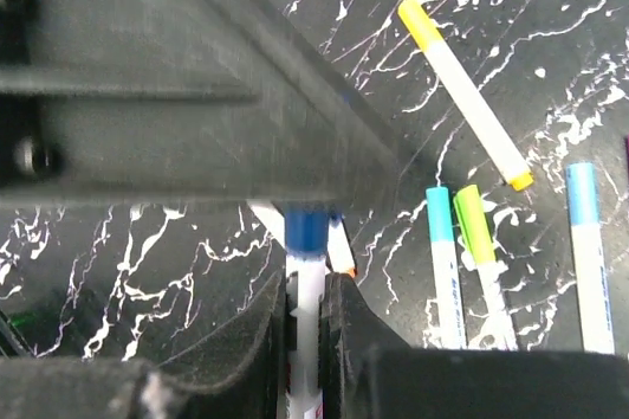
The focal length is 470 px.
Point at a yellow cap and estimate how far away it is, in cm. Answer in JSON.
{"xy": [422, 30], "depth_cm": 25.5}
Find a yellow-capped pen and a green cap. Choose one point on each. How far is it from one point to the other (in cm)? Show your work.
Yellow-capped pen: pixel (469, 101), depth ≈ 24.8 cm
Green cap: pixel (467, 201), depth ≈ 24.7 cm
Difference across the image ≈ 5.4 cm
Depth difference = 24.8 − 24.7 = 0.1 cm
Distance = √(difference across the image² + depth difference²) = √(5.4² + 0.1²) = 5.4 cm
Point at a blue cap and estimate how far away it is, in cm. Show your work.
Location: (579, 174)
Edges: (579, 164), (585, 223)
Apparent span = √((585 − 579)² + (223 − 164)²) = 59 px
Real span ≈ 2.9 cm
Depth = focal length × real span / apparent span = 470 × 2.9 / 59 = 23.1 cm
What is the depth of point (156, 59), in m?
0.087
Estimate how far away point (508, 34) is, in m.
0.245
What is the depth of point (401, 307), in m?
0.274
